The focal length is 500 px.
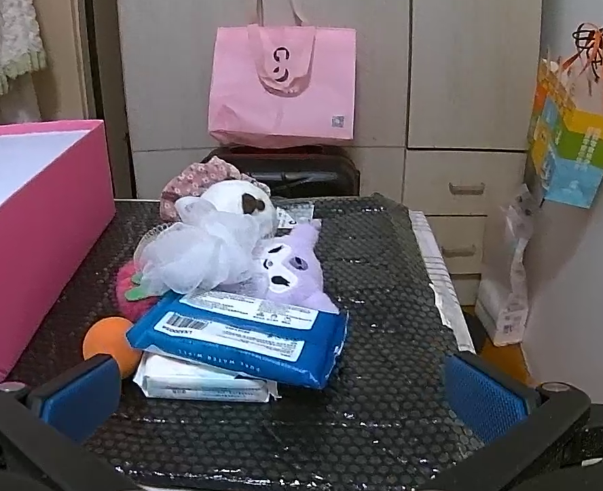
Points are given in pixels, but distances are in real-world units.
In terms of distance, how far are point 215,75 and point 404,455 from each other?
95.6 centimetres

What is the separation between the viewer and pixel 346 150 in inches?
48.56

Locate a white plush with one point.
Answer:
(237, 200)

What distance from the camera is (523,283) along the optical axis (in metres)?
1.238

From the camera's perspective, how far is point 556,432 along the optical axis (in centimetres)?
7.0

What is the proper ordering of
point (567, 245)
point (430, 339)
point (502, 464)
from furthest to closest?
point (567, 245)
point (430, 339)
point (502, 464)

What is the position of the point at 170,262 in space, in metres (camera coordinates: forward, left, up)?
(0.325, 0.085, -0.011)

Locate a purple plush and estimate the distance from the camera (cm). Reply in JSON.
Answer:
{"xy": [296, 266], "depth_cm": 37.8}

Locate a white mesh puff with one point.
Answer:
(197,259)

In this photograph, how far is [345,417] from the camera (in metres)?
0.292

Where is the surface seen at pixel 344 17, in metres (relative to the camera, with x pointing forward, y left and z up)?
(1.086, -0.103, 0.525)

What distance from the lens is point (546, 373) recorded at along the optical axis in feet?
3.620

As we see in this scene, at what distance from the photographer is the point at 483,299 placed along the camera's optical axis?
1.410m

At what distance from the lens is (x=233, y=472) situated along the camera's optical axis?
25.2 cm

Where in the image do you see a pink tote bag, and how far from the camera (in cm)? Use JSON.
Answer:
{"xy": [282, 88], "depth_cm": 104.7}

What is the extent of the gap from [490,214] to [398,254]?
958 millimetres

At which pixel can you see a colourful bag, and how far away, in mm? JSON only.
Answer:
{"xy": [573, 145], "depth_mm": 801}

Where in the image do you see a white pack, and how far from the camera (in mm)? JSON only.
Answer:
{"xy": [207, 385], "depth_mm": 294}

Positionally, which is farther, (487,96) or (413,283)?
(487,96)

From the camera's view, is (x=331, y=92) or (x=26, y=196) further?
(x=331, y=92)

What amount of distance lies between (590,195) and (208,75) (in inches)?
34.64

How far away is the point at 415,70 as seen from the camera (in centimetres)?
114.5

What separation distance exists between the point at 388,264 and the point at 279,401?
190 mm
